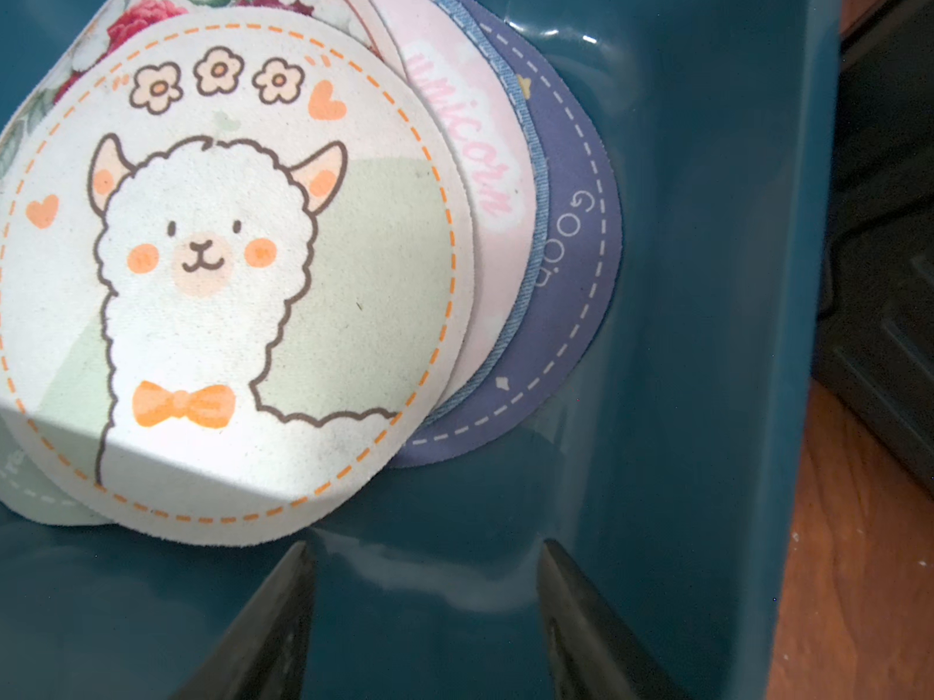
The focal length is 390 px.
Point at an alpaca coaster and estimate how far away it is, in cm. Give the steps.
Location: (227, 298)
Edge pixels: (50, 477), (401, 80)
Size in pixels = √((401 - 50)² + (477 - 80)²) = 530 px
Physical size ≈ 17.4 cm
Depth = focal length · physical size / size in pixels = 390 · 17.4 / 530 = 12.8 cm
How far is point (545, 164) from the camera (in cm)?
14.6
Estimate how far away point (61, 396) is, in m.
0.135
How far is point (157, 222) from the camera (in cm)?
13.9
